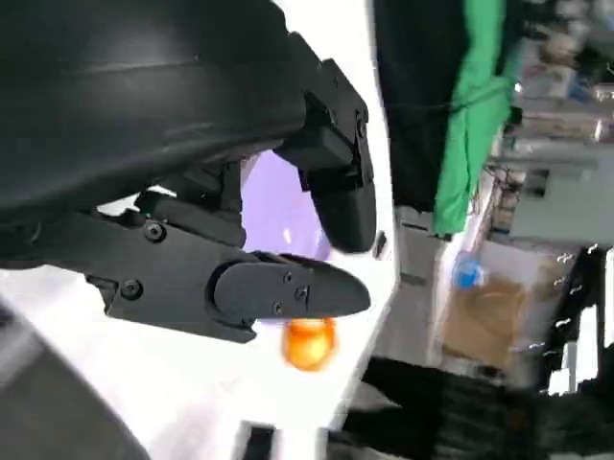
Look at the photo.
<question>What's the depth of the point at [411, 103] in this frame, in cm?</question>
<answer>76.5 cm.</answer>
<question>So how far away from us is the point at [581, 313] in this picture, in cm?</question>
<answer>461.8 cm.</answer>
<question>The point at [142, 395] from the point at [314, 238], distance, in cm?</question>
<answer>25.2 cm.</answer>
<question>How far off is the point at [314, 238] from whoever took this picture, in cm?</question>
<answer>46.5 cm.</answer>
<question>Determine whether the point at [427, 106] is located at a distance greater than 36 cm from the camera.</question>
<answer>Yes.</answer>
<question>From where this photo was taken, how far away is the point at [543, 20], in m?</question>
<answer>1.003 m.</answer>
